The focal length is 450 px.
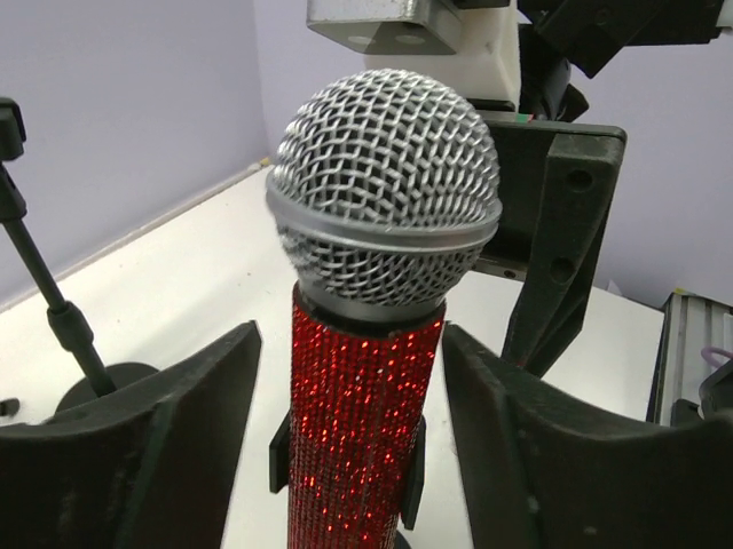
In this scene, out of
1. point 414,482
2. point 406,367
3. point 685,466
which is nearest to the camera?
point 685,466

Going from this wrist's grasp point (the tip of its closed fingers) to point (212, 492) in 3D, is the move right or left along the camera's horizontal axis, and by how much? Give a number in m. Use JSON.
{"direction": "left", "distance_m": 0.031}

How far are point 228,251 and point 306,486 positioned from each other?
0.573 metres

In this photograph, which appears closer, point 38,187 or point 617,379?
point 617,379

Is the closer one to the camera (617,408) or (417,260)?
(417,260)

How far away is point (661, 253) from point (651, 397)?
224 millimetres

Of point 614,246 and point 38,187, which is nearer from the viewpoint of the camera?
point 38,187

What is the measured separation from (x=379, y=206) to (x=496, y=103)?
0.109 metres

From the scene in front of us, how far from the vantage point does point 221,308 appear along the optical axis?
573 millimetres

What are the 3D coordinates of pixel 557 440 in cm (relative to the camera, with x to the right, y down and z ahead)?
(2.5, 2.2, 6.0)

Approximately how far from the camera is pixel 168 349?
20.41 inches

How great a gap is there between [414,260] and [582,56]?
16.4cm

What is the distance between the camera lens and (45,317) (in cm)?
54.5

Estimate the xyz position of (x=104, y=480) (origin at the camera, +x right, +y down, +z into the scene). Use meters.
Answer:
(-0.038, 0.029, 0.064)

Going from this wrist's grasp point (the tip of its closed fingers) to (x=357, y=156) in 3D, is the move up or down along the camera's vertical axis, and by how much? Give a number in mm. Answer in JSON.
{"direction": "up", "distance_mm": 41}

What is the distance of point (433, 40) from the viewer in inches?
5.55

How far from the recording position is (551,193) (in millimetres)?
150

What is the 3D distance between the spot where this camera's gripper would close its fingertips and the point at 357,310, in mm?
53

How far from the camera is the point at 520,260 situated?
0.206 m

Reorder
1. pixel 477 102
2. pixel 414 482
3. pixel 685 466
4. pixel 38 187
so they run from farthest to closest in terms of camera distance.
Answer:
pixel 38 187 > pixel 477 102 > pixel 414 482 > pixel 685 466

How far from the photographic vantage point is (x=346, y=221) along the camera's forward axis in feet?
0.273

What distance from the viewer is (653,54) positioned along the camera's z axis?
503 millimetres

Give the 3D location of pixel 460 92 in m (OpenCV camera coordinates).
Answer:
(0.034, -0.071, 0.168)

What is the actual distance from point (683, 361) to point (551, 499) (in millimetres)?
598

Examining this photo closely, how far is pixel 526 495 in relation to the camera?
0.072 metres

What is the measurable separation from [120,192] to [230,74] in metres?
0.269

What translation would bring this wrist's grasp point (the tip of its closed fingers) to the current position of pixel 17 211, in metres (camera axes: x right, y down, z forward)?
(-0.226, -0.064, 0.144)
